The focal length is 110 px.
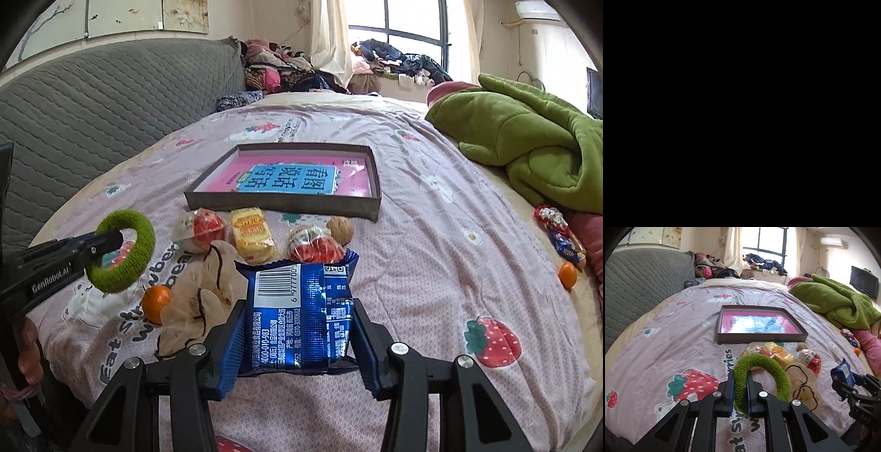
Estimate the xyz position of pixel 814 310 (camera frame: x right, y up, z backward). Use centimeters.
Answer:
(53.5, 25.7, -61.3)

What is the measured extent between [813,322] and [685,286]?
4.422 feet

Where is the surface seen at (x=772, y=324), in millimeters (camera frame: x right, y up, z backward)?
(121, 82, -395)

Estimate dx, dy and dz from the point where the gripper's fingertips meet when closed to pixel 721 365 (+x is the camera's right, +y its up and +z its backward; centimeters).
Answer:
(-4.4, -0.9, -10.6)

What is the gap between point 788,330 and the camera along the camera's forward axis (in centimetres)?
36.8

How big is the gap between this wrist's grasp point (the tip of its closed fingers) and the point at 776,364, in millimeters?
45

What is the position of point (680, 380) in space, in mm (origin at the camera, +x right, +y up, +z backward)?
(-127, -73, -188)

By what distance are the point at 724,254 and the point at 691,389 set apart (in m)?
2.783

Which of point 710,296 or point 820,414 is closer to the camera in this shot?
point 820,414

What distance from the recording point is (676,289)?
0.859 metres

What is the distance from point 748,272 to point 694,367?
278.3 centimetres

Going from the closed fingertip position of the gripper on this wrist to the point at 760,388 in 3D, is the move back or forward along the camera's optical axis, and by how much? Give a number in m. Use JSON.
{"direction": "back", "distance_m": 0.046}

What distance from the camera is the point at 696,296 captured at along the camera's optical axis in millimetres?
616

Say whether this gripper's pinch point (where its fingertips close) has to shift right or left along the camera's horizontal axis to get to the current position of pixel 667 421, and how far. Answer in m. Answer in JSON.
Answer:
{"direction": "left", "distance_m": 0.046}

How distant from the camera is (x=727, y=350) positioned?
0.907 ft

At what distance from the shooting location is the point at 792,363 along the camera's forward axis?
0.173m

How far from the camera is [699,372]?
0.697 ft

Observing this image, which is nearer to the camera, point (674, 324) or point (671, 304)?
point (674, 324)

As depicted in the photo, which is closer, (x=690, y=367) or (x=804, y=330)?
(x=690, y=367)

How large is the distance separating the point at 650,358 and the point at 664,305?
48.1 cm

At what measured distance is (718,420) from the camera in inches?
5.61

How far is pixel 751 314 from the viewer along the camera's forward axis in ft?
1.475

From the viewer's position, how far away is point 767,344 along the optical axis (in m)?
0.253

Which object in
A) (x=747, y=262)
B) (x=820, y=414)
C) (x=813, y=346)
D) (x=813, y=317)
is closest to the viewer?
(x=820, y=414)

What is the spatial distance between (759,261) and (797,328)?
302.3 cm

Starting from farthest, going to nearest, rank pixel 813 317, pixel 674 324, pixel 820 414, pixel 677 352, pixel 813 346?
pixel 813 317 > pixel 674 324 > pixel 813 346 > pixel 677 352 > pixel 820 414

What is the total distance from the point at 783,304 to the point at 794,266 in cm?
260.6
